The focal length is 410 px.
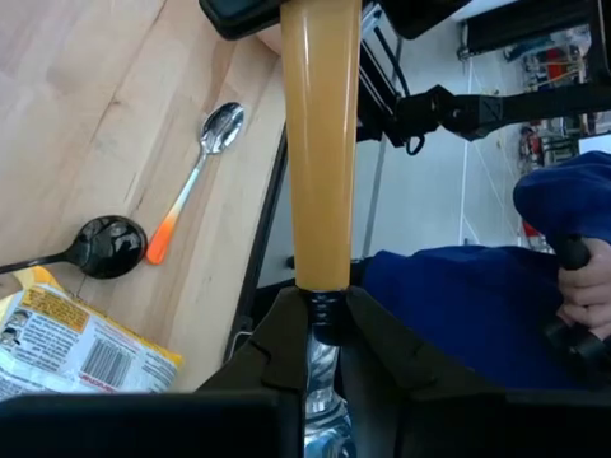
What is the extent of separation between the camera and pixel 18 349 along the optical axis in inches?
8.47

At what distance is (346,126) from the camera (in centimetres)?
9.0

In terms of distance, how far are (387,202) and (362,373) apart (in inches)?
102.48

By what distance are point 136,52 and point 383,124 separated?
0.451 metres

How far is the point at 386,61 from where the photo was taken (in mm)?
696

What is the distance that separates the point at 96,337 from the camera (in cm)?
24.8

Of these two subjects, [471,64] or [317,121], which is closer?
[317,121]

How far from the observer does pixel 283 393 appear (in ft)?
0.187

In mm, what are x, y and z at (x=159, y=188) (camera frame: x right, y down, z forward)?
(-121, -33, 337)

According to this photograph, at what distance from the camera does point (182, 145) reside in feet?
1.179

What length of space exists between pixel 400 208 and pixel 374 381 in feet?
9.115

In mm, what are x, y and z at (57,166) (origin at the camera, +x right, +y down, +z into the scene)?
(-169, -43, 272)

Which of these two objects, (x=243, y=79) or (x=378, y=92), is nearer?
(x=243, y=79)

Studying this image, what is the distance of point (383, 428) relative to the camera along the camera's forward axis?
65 millimetres

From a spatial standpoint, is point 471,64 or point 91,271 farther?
point 471,64

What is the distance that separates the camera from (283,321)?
8.4cm

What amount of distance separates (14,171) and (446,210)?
353.0 cm

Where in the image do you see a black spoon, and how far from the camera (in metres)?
[110, 246], 0.284 metres
